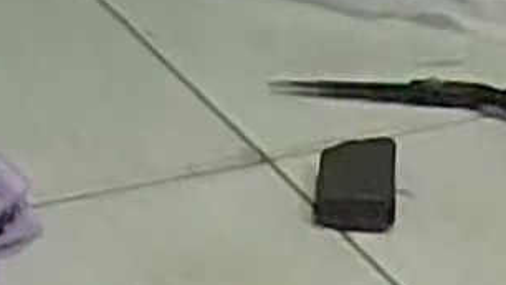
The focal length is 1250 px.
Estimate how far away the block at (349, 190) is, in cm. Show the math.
Endpoints: (356, 139), (356, 232)
Actual span ≈ 5.9 cm
Apparent span = 232 - 139 = 93 px
Depth = focal length · actual span / apparent span = 1250 · 5.9 / 93 = 79.3 cm
